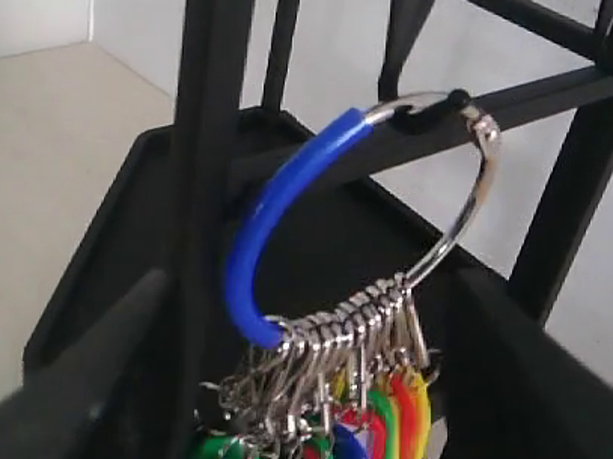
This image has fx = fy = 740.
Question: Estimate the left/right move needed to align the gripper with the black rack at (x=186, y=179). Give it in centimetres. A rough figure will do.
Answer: left: 3 cm

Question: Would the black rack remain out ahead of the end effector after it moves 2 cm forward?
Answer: yep

